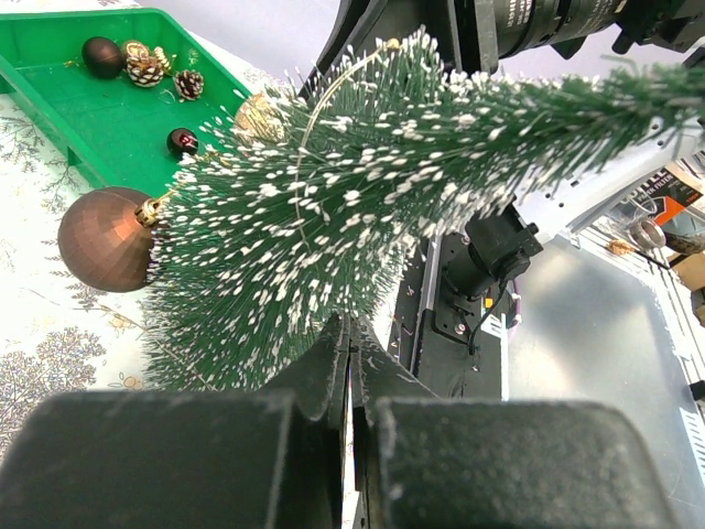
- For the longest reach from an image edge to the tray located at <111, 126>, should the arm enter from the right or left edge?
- right
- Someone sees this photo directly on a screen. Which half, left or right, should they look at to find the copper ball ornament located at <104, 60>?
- left
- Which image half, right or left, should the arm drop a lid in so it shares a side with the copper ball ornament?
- left
